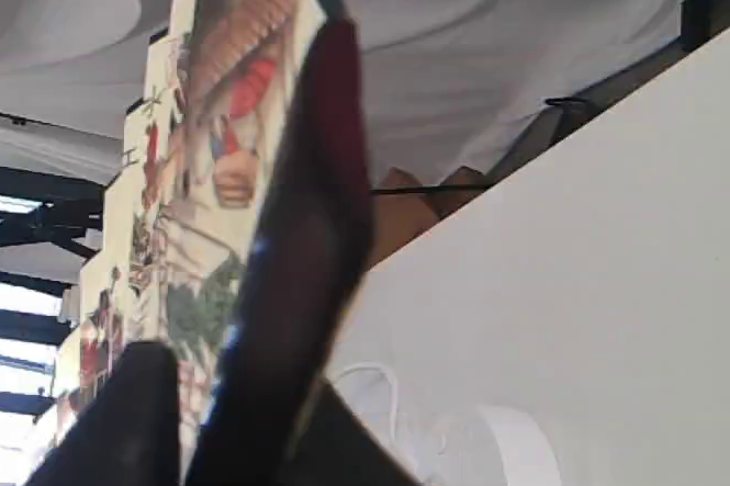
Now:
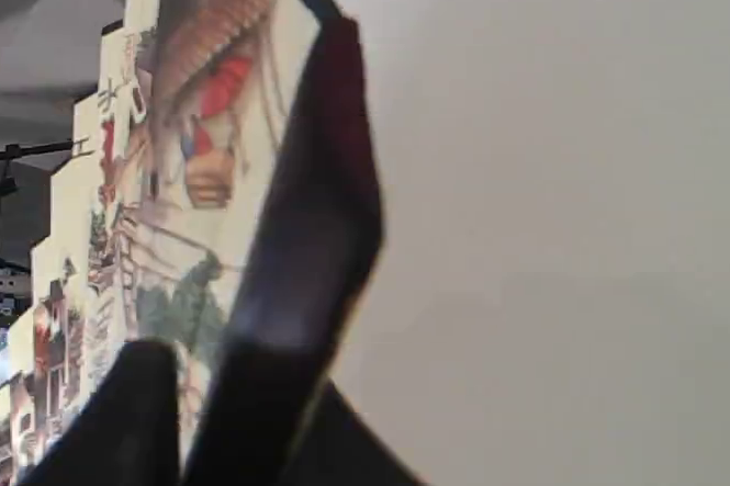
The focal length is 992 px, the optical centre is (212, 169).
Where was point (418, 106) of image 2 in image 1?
out of view
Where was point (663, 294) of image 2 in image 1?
out of view
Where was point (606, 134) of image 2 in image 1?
out of view
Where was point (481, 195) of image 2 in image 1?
out of view
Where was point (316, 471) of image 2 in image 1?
on the gripper
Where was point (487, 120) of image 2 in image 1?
out of view
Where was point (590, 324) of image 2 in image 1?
out of view
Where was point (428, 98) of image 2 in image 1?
out of view
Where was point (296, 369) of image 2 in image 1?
on the gripper
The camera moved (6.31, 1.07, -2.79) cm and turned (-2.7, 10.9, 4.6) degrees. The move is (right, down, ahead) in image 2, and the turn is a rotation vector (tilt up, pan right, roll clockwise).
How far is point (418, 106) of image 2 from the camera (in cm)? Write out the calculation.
Match in image 1: out of view, so can't triangulate
Estimated depth ~ 44.4 cm
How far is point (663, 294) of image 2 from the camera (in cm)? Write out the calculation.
Match in image 1: out of view, so can't triangulate
Estimated depth ~ 28.6 cm
